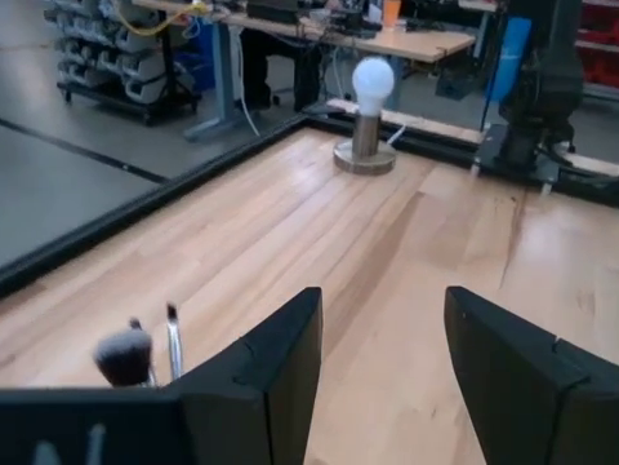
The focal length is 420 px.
The makeup brush @ 123,349 lies roughly 15.2 cm from the fingertips.
